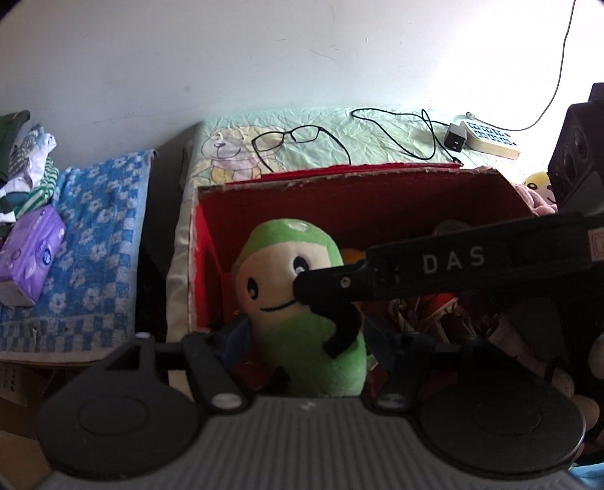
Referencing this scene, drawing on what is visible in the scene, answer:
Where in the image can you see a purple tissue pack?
(30, 253)

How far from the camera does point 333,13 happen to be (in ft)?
1.32

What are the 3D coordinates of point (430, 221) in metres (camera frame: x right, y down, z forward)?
(0.124, -0.032, 0.277)

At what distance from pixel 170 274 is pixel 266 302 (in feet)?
0.64

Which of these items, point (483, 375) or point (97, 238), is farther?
point (97, 238)

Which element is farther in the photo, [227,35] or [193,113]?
[193,113]

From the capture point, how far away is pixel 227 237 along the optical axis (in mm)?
225

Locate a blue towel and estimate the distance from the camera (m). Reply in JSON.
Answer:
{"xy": [87, 233], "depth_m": 0.331}

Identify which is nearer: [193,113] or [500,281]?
[500,281]

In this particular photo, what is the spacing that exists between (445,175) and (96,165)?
0.61 meters

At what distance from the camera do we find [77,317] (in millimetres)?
252

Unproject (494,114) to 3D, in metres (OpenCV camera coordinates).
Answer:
(0.568, -0.427, 0.663)

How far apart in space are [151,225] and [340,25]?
2.308ft

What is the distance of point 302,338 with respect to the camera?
0.14 meters

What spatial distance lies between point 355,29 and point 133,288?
609 millimetres

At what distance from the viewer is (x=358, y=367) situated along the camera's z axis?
14.3 cm

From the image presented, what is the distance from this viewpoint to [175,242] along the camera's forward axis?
0.32 metres

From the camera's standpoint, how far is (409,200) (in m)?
0.25

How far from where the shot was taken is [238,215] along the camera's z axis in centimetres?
21.0

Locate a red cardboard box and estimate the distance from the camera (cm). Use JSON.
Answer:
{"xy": [340, 177], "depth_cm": 20.7}

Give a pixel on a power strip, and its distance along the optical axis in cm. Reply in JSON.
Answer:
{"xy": [490, 140], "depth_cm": 50.9}

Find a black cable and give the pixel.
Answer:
[399,132]
